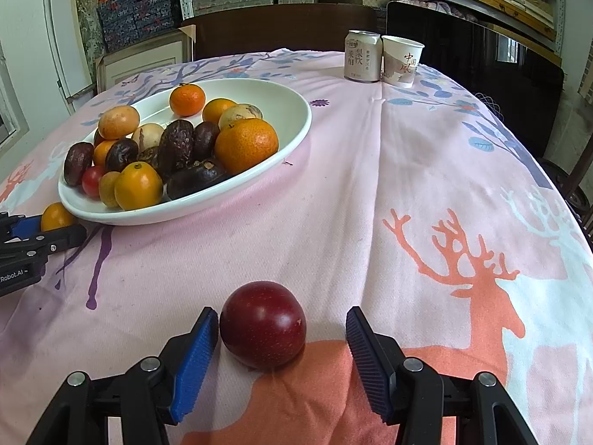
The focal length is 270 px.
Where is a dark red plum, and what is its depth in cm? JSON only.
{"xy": [262, 324], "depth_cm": 10.2}
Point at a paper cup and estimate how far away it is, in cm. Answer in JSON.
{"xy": [403, 60], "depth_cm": 32.3}
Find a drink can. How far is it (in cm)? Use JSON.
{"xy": [362, 56], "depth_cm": 34.2}
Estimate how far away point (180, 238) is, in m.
0.175
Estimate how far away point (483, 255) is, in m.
0.147
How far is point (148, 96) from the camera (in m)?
0.408
